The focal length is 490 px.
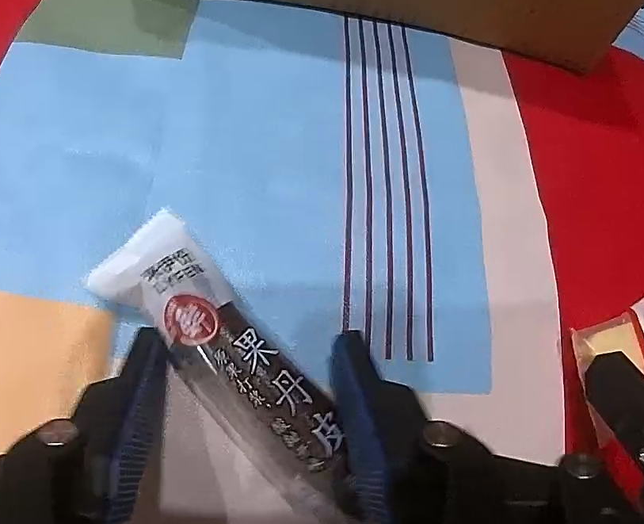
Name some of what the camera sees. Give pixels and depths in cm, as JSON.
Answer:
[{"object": "dark bar", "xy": [255, 379], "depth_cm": 11.2}]

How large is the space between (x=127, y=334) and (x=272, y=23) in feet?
0.44

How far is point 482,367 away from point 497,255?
0.04m

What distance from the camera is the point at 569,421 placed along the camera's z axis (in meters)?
0.14

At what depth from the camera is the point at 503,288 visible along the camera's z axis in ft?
0.51

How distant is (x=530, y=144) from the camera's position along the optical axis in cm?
18.5

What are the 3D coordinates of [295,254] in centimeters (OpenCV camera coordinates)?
(-0.8, -0.2, 14.3)

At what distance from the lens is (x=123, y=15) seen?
167mm

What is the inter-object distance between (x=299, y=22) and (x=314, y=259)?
0.11m

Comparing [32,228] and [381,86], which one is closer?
[32,228]

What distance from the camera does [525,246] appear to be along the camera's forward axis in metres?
0.16

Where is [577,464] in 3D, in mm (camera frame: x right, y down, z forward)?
(47, 37, 74)

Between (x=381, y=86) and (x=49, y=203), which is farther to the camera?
(x=381, y=86)

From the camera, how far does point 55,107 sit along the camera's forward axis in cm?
14.4

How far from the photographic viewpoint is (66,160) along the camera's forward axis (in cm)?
13.7

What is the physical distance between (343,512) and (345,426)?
2.4 cm

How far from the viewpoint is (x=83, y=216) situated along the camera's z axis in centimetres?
13.1

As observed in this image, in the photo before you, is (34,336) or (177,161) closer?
(34,336)
